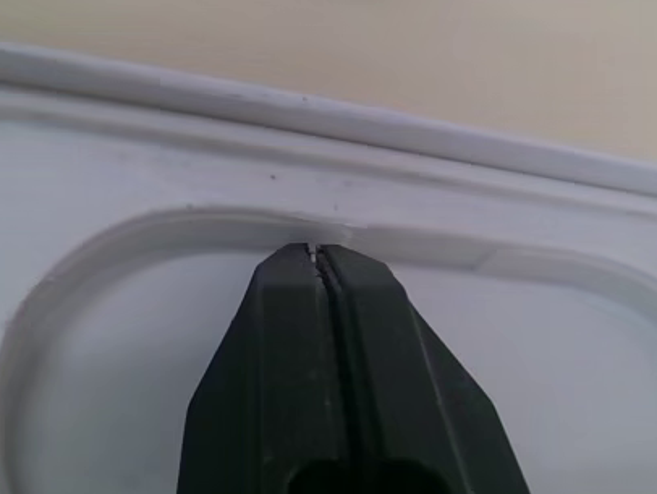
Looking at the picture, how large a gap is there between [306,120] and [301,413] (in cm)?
6.0

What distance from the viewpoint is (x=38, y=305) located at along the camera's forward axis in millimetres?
86

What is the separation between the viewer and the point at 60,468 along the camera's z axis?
0.079m

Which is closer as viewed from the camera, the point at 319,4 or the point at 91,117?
the point at 91,117

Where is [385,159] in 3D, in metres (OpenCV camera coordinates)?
(0.010, -0.015, 0.114)

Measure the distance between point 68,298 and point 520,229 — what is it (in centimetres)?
7.8

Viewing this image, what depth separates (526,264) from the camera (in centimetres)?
11.8

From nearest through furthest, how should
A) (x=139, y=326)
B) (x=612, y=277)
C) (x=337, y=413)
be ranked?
(x=337, y=413) → (x=139, y=326) → (x=612, y=277)

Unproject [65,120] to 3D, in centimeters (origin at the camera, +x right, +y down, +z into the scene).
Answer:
(-4.2, -2.0, 9.8)

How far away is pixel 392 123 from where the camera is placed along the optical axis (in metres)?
0.111

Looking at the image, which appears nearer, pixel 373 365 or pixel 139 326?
pixel 373 365

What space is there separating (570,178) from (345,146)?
0.157ft

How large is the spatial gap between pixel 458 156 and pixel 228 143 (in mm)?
43

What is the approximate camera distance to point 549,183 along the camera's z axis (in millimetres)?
128

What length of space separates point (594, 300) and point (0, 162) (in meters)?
0.106

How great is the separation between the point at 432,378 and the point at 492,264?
53 mm

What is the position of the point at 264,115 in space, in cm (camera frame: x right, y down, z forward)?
(-1.1, -2.2, 10.6)

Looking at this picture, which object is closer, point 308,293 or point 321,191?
point 308,293

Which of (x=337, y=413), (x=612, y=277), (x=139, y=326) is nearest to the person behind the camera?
(x=337, y=413)

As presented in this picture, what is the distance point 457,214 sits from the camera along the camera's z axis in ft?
0.377

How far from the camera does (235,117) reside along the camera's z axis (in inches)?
4.18

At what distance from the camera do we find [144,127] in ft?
0.331

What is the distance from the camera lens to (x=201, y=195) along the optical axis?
10.0 cm
